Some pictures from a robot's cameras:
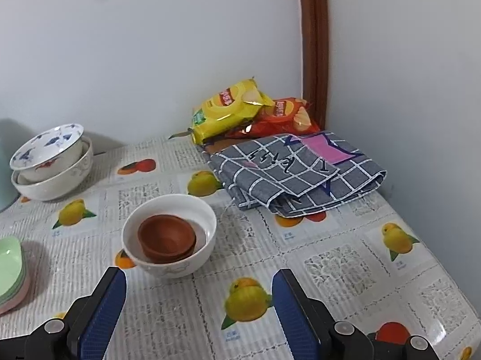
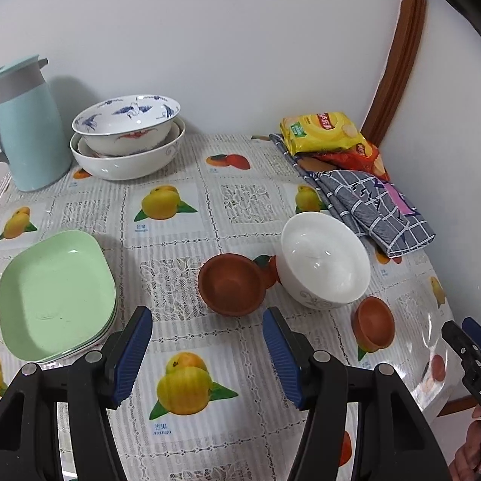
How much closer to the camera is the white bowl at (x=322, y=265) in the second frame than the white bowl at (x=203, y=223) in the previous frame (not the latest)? 7.9 cm
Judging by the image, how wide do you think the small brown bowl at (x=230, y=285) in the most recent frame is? 7.2 cm
